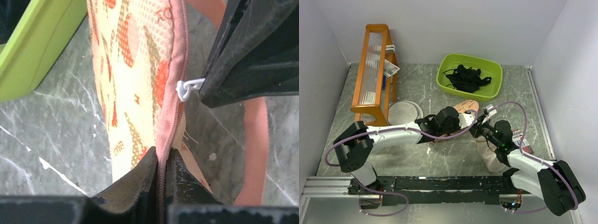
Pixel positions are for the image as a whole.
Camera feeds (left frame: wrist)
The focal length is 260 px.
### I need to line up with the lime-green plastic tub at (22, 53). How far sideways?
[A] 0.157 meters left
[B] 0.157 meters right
A

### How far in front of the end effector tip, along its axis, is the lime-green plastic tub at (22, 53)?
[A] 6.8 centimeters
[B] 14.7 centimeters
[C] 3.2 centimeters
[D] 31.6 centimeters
B

